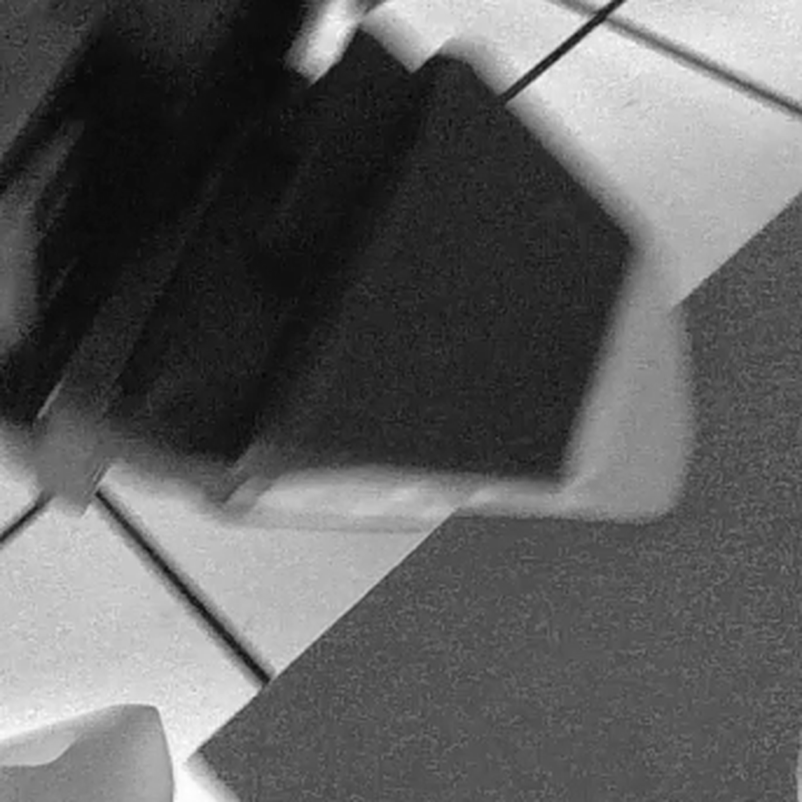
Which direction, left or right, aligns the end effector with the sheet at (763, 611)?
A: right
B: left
A
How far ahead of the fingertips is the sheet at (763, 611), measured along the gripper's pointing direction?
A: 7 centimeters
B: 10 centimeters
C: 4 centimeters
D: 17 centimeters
C
